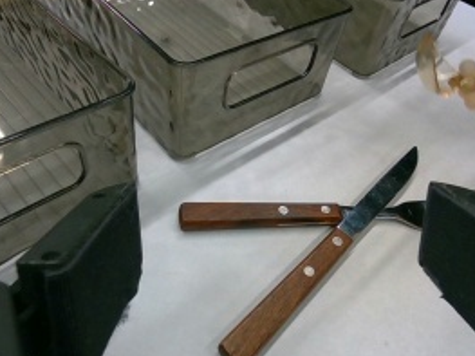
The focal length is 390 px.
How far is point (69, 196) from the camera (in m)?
0.200
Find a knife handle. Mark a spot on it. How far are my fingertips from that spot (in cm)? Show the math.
Where the fingertips would meet: pixel (284, 203), depth ~ 11.4 cm
Knife handle: pixel (257, 327), depth ~ 19.0 cm
Ahead = object depth - fingertip depth = 19.0 - 11.4 = 7.6 cm
Right of the fingertips ~ -0.6 cm
Down from the fingertips ~ 6.6 cm
Straight-line distance = sqrt(ahead**2 + right**2 + down**2) = sqrt(7.6**2 + (-0.6)**2 + 6.6**2) = 10.1 cm
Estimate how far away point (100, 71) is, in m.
0.210
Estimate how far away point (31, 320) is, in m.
0.064
